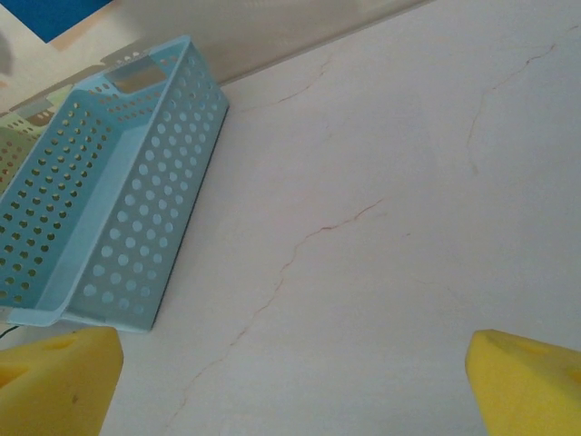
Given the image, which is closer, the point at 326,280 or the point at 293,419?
the point at 293,419

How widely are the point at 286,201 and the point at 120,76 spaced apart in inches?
10.58

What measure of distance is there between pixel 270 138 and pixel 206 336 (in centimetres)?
18.8

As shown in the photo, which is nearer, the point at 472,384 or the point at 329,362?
the point at 472,384

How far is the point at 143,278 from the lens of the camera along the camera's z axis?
0.945ft

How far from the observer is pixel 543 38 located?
0.832 ft

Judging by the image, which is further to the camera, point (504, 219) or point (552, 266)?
point (504, 219)

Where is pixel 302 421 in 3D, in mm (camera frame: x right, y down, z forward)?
(8, 118, 206)

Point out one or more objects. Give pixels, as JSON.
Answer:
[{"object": "blue basket", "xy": [101, 209]}]

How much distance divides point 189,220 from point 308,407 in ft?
0.66

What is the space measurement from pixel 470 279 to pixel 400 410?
0.265 feet

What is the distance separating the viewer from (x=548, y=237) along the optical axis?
19.2 centimetres

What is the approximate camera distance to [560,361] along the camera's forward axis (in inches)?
2.86

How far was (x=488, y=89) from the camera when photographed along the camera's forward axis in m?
0.26

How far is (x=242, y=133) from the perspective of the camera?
0.37m

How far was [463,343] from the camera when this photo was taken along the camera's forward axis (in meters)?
0.19

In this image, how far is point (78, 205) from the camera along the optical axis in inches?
17.29

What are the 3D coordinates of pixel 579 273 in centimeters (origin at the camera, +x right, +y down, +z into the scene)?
(14.6, 2.8, 17.8)
